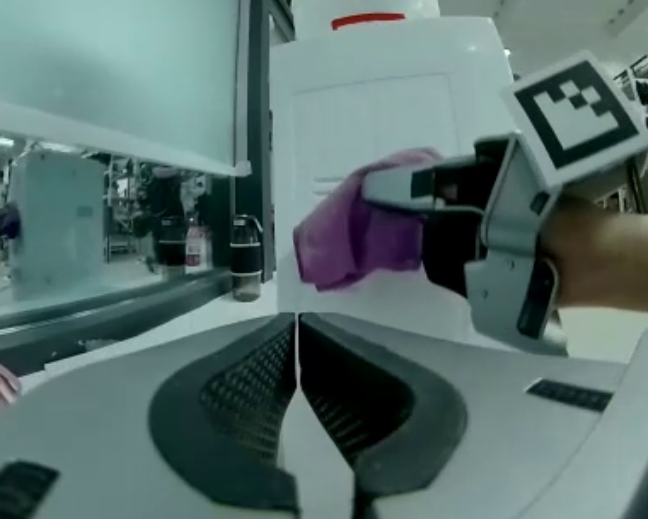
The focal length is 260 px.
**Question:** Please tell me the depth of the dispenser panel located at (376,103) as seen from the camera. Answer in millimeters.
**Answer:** 229 millimeters

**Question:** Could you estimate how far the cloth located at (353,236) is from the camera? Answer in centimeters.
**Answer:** 21.9 centimeters

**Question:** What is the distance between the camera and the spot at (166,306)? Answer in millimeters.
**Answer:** 545 millimeters

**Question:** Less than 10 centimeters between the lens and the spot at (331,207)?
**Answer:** no

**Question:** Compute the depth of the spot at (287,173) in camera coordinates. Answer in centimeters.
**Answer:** 26.4 centimeters

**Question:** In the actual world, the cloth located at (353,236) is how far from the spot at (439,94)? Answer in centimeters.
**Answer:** 16.8 centimeters

